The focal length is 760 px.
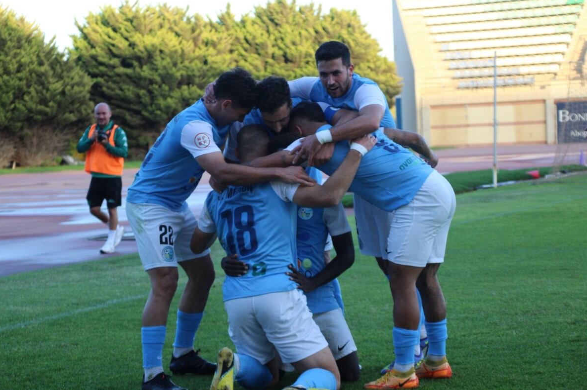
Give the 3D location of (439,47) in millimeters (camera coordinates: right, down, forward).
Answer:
(14308, -14430, 73943)

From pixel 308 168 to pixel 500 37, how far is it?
2874 inches

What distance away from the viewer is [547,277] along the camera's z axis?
782 cm

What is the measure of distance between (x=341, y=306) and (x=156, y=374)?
4.11 feet

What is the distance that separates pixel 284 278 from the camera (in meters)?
4.20

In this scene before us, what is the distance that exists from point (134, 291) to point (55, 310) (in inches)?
43.7

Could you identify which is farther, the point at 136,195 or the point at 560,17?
the point at 560,17

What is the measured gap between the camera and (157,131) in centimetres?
5088

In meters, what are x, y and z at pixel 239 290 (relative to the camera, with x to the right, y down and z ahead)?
(-0.30, 0.53, 4.20)

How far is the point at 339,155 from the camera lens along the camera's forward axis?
441 centimetres

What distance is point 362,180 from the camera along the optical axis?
446cm

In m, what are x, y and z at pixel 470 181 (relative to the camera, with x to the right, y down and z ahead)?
(5.19, -0.38, 22.18)

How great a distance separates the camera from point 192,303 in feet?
17.0

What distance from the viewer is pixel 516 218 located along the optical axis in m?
13.3

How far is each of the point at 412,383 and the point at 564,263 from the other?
481 cm

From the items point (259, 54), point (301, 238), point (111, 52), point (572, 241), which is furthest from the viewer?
point (259, 54)

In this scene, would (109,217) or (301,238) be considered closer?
(301,238)

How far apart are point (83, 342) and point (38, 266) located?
188 inches

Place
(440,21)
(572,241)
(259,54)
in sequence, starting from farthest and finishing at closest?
(440,21)
(259,54)
(572,241)

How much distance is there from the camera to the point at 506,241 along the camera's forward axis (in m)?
10.7

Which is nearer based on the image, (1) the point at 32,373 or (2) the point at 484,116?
(1) the point at 32,373

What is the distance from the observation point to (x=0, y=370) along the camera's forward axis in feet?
16.8

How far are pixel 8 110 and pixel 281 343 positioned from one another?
39123 millimetres
